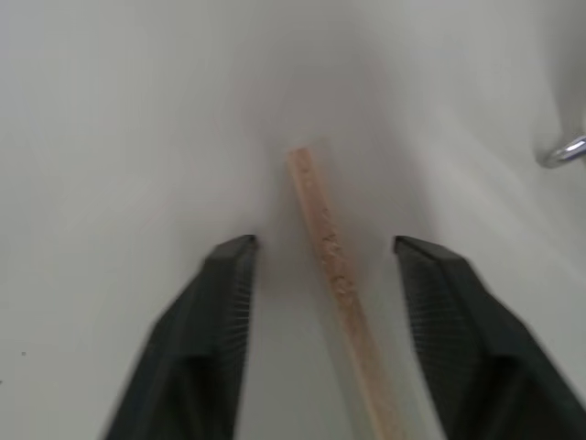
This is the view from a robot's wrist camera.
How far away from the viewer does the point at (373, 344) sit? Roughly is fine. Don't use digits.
ten centimetres
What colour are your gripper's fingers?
Your gripper's fingers are black or very dark grey.
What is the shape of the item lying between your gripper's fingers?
It is long, thin and straight, like a stick.
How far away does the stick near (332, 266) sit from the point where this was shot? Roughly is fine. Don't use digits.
ten centimetres
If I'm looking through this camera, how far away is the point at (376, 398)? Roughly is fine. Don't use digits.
ten centimetres
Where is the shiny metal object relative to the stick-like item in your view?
To the right of it
